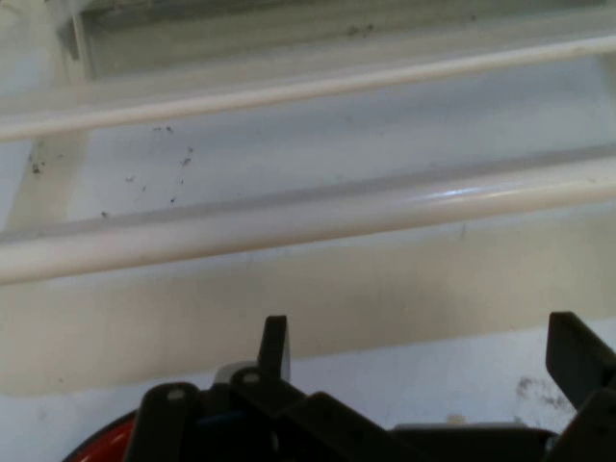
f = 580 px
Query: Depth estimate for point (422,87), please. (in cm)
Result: 38.2 cm, roughly.
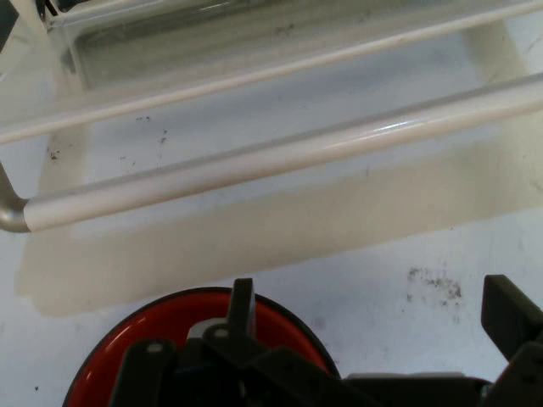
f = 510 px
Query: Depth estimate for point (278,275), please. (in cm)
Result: 36.0 cm, roughly.
